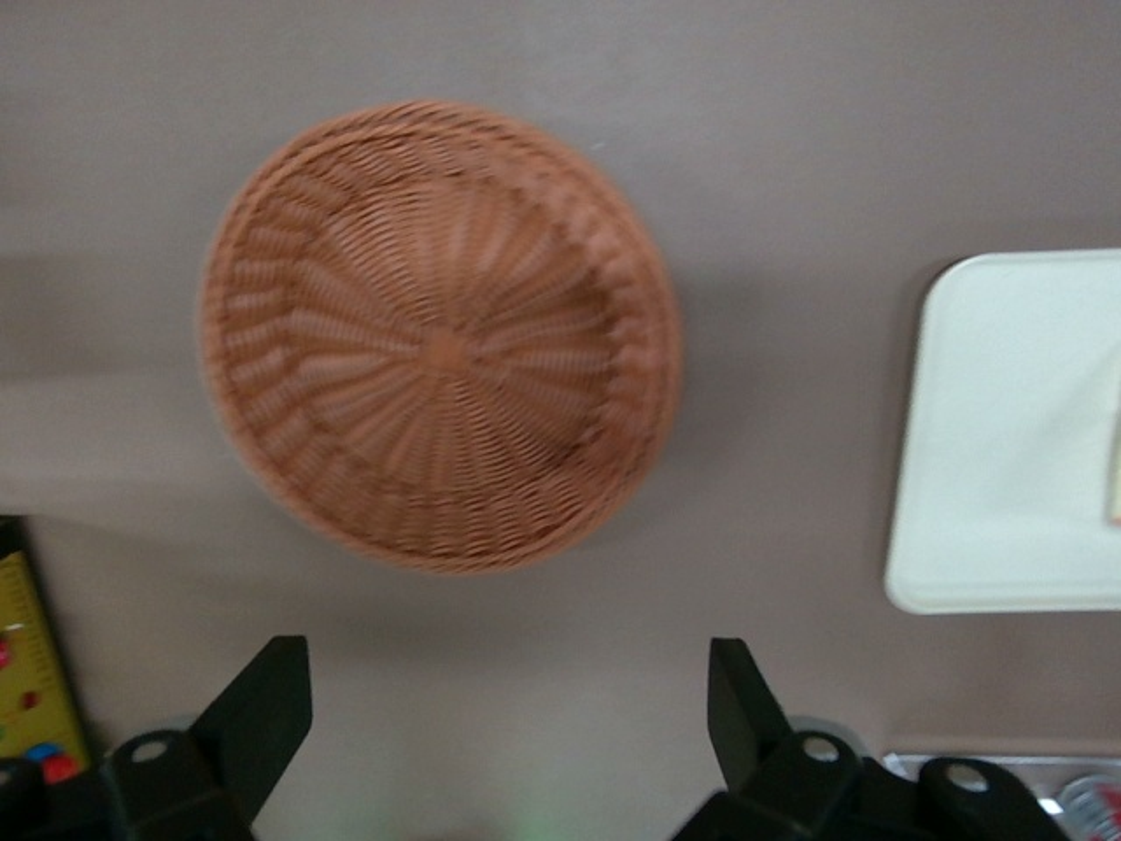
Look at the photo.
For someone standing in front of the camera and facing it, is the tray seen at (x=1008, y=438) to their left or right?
left
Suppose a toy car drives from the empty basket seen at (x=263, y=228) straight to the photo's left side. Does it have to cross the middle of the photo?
no
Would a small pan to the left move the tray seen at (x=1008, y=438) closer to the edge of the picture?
yes
